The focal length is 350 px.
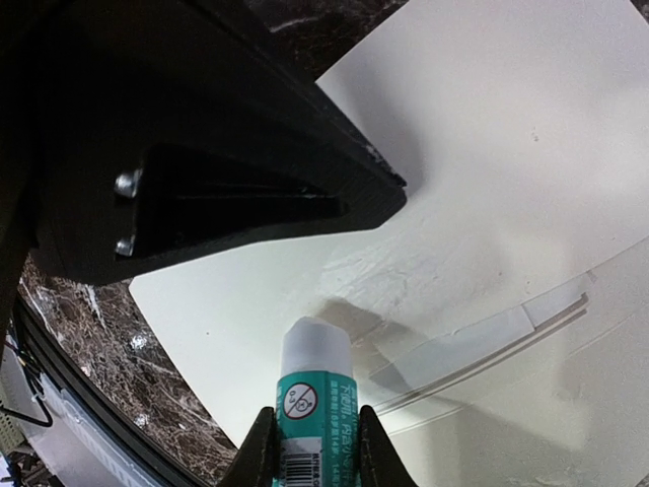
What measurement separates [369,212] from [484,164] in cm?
3.3

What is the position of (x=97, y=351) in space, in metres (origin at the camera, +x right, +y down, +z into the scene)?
(-0.144, 0.071, 0.192)

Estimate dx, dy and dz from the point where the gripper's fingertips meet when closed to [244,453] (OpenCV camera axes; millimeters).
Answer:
(-16, -5, -26)

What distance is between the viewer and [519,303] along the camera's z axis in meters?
0.084

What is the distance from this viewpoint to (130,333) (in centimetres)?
16.6

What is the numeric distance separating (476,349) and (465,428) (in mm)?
32

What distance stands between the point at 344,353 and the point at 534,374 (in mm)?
59

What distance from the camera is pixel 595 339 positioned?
2.96 inches

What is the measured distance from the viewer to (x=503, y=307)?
0.086 meters

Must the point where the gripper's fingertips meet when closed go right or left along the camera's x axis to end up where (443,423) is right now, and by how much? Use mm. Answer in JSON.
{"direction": "right", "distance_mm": 43}

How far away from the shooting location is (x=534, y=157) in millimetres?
75

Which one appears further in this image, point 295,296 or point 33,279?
point 33,279

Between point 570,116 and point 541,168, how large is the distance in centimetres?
1.7

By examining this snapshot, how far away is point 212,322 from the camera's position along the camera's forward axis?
0.132 m

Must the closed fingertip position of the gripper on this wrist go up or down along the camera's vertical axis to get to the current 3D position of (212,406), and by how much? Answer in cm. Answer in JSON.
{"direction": "down", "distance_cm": 2.4}

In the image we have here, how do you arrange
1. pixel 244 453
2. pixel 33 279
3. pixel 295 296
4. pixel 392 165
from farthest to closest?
pixel 33 279
pixel 295 296
pixel 392 165
pixel 244 453

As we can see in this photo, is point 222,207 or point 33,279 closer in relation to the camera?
point 222,207

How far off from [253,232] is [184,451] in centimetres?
17.1

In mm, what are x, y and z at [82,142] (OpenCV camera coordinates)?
(-29, -13, 36)

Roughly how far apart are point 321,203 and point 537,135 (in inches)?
2.32

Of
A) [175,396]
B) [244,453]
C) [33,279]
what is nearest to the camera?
[244,453]

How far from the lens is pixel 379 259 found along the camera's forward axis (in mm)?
98

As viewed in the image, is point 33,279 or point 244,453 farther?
point 33,279

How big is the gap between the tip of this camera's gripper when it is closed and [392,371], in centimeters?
2.9

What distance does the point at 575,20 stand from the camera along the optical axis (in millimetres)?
61

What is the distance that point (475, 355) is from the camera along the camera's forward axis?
92mm

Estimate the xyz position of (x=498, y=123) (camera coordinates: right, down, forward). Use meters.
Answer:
(0.047, -0.031, 0.077)
